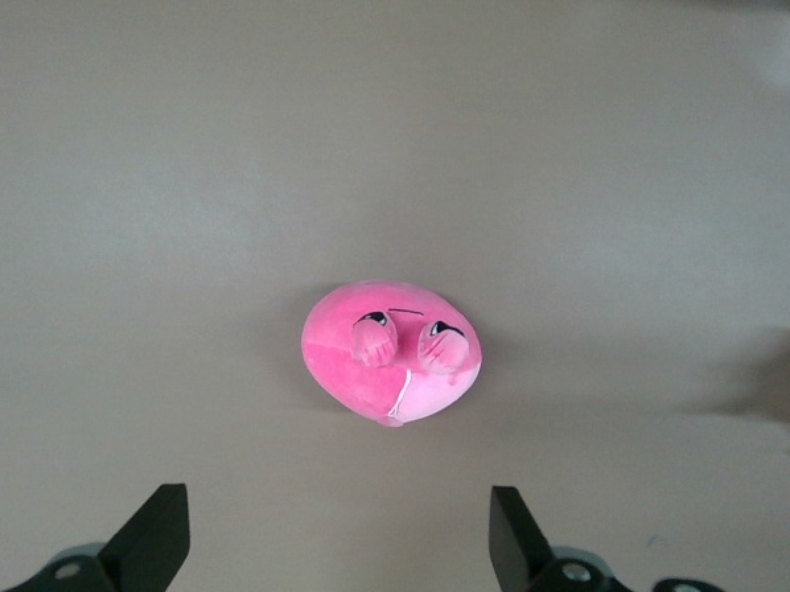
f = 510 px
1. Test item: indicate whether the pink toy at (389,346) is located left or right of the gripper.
Right.
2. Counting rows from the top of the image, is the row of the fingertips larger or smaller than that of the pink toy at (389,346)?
Larger.
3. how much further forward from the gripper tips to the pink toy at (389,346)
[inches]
11.0 inches.
